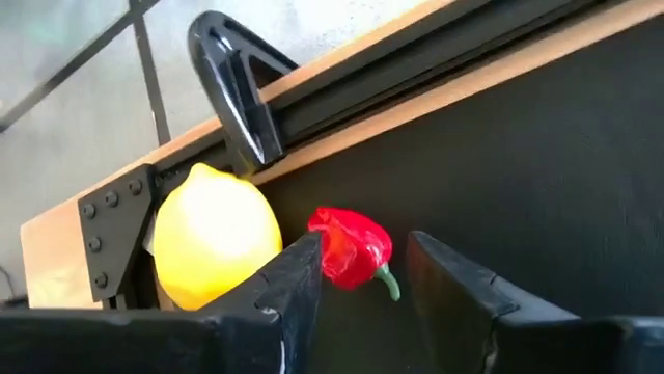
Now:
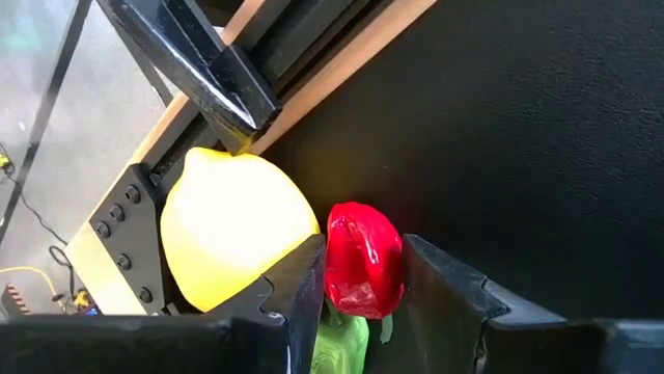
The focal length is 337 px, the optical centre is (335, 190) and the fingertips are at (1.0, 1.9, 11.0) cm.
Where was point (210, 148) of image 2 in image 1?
[216, 169]
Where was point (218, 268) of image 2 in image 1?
[202, 256]
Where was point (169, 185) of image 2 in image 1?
[169, 189]
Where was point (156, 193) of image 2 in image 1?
[155, 192]
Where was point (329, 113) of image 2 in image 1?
[319, 170]
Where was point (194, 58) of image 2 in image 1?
[237, 103]
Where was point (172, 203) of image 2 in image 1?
[178, 197]
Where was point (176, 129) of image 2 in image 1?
[196, 146]
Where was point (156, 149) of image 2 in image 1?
[172, 156]
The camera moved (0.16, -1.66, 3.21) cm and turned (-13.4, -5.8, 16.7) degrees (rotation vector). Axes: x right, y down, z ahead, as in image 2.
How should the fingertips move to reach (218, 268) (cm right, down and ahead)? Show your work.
In image 1: (202, 256)
Lens distortion: small
With the camera's turn undone = (202, 256) rotated by (13.4, 5.8, -16.7) degrees = (255, 205)
Shift in y = 205 − 268 = -63 px
Pixels from centre = 205 − 190 = 15 px
Depth = (focal length × move down − pixels from centre × move ahead) / shift = (337 × (-1.66) − 15 × 3.21) / (-63) = (-559.42 − 48.15) / (-63) = -607.57 / (-63) = 9.6 cm
Right of the camera = (x − centre x) × depth / focal length = (218 − 335) × 9.6 / 337 = -3.3 cm
Down from the camera = (y − centre y) × depth / focal length = (268 − 190) × 9.6 / 337 = 2.2 cm
Offset = (right, down, depth) − fingertips = (-3.3, 2.2, 9.6) − (1.0, 1.9, 11.0) = (-4.3, 0.3, -1.4) cm
Between the fingers? maybe
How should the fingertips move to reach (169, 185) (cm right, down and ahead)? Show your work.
In image 1: (169, 189)
Lens distortion: small
With the camera's turn undone = (169, 189) rotated by (13.4, 5.8, -16.7) degrees = (203, 154)
Shift in x = 203 − 169 = 34 px
Pixels from centre = 203 − 335 = -132 px
Depth = (focal length × move right − pixels from centre × move ahead) / shift = (337 × 0.16 − (-132) × 3.21) / 34 = (53.92 − (-423.72)) / 34 = 477.64 / 34 = 14.0 cm
Right of the camera = (x − centre x) × depth / focal length = (169 − 335) × 14.0 / 337 = -6.9 cm
Down from the camera = (y − centre y) × depth / focal length = (185 − 190) × 14.0 / 337 = -0.2 cm
Offset = (right, down, depth) − fingertips = (-6.9, -0.2, 14.0) − (1.0, 1.9, 11.0) = (-7.9, -2.1, 3.0) cm
Between the fingers? no
